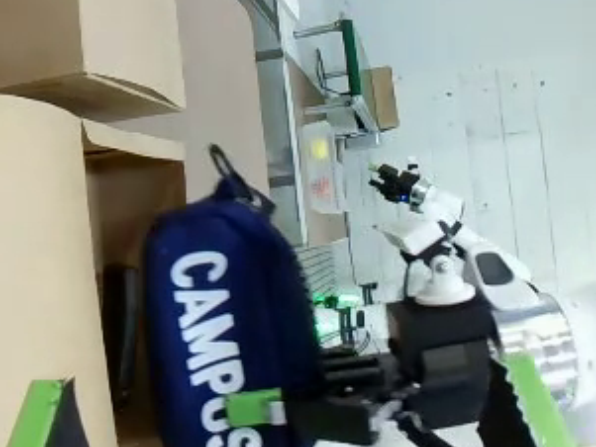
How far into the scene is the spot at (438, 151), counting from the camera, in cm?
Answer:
Somewhere near 346.4 centimetres.
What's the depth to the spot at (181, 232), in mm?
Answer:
Roughly 448 millimetres from the viewpoint.
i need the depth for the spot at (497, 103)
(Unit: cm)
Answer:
About 340.8 centimetres.
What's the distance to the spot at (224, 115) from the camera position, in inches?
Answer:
Somewhere near 39.3 inches.
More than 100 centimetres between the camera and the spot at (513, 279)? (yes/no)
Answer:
no
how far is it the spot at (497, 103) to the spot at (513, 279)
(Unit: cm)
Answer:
About 309.6 centimetres.
